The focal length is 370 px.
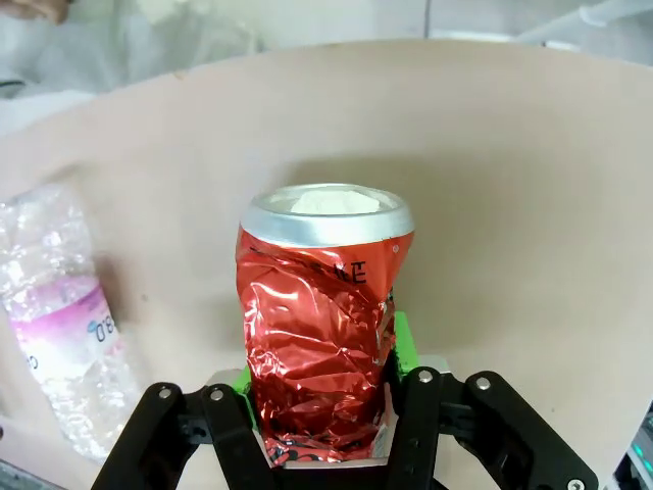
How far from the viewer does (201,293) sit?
158 millimetres

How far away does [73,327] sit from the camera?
0.125 m

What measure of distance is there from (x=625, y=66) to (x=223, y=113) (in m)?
0.174

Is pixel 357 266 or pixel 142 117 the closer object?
pixel 357 266

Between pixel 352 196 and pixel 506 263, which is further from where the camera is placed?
pixel 506 263

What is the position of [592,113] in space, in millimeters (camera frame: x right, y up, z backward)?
(110, 57, -119)

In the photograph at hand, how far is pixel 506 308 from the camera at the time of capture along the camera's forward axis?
149 mm

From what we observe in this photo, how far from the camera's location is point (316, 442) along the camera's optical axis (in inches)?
4.39

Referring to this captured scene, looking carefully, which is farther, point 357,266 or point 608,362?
point 608,362

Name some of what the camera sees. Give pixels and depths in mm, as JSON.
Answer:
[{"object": "plastic bottle", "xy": [61, 337], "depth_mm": 121}, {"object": "crushed red metal can", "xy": [321, 337], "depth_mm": 106}]

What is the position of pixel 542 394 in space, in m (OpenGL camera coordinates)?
(0.114, -0.075, -0.164)

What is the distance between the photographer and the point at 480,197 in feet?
0.446

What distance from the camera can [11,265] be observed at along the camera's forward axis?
0.377ft

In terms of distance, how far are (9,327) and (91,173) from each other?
5.53 inches

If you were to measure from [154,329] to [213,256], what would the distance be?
0.176 feet

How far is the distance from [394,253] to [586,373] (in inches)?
5.67

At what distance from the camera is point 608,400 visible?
16.5 centimetres

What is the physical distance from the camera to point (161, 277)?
0.156m
